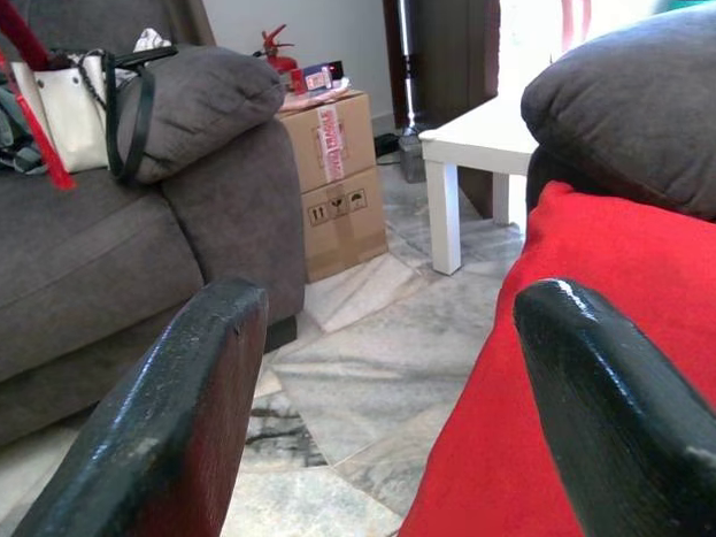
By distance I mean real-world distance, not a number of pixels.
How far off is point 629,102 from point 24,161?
873 mm

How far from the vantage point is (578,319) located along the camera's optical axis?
3.13 inches

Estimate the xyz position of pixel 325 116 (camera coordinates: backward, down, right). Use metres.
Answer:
(-0.987, -0.321, -0.067)

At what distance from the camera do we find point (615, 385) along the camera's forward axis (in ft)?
0.21

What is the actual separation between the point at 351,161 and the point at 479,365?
2.396 feet

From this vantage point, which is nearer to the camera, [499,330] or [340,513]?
[499,330]

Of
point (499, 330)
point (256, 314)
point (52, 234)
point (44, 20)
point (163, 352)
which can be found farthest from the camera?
point (44, 20)

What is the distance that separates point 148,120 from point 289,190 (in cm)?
24.6

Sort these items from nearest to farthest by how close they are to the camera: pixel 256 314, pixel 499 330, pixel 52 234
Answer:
pixel 256 314, pixel 499 330, pixel 52 234

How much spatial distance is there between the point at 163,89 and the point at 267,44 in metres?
0.98

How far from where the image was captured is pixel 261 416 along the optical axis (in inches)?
32.77

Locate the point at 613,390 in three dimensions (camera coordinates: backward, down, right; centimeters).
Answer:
(-6.5, 1.7, 3.6)

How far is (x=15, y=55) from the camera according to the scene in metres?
0.91

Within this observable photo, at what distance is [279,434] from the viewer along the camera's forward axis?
797 millimetres

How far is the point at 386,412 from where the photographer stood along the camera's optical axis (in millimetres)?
805

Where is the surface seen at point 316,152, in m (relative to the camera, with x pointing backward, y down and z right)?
(-1.006, -0.250, -0.088)

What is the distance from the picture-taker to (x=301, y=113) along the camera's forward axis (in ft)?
3.16

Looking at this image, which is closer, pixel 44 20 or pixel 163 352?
pixel 163 352

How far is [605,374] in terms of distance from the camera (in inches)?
2.66

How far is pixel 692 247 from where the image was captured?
12.68 inches

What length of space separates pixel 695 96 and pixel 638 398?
0.40 metres

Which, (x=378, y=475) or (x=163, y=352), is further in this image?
(x=378, y=475)

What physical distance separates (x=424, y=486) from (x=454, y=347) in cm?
47.7
